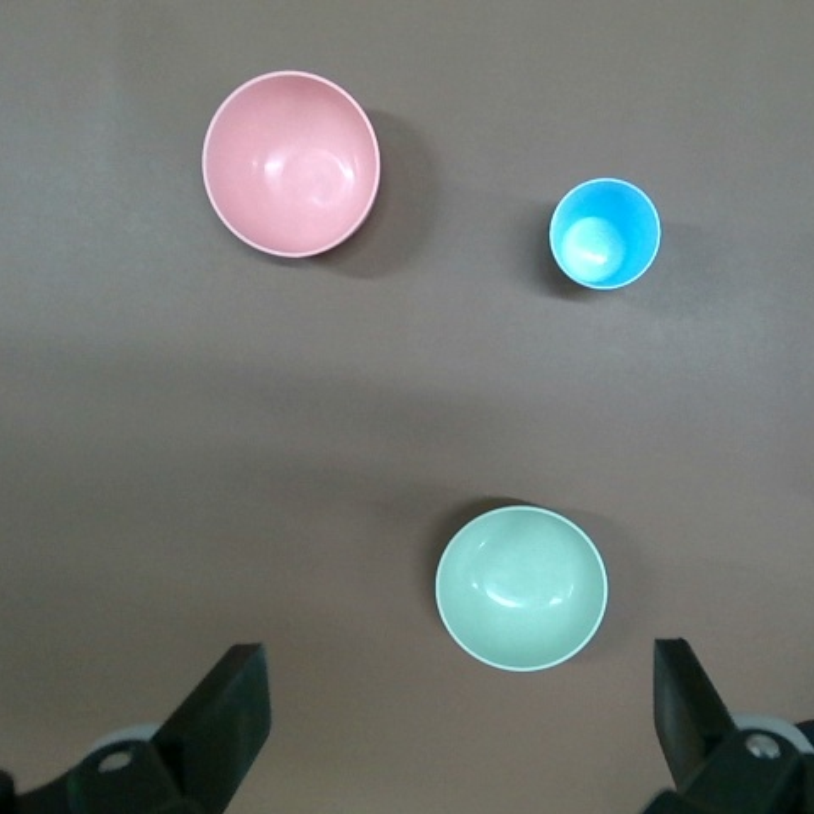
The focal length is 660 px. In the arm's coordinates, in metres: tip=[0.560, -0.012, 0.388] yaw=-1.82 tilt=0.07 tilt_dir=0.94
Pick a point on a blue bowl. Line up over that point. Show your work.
Blue bowl: at (606, 224)
Going straight down, the gripper lands at: (517, 437)
Offset right in the image ≈ 0.074 m
Offset up in the image ≈ 0.173 m
Image right, in the arm's axes = (cos(yaw), sin(yaw)) = (cos(-1.82), sin(-1.82)) = (-0.247, -0.969)
Image up, in the arm's axes = (-sin(yaw), cos(yaw)) = (0.969, -0.247)
Move = offset right · image right + offset up · image up = 0.074 · (-0.247, -0.969) + 0.173 · (0.969, -0.247) = (0.149, -0.114) m
Target = tip + move = (0.560, -0.012) + (0.149, -0.114) = (0.709, -0.126) m
Distance to move = √(0.149² + (-0.114)²) = 0.188 m
Lined up before the move (within 0.02 m)? 0.188 ≥ 0.02, so no
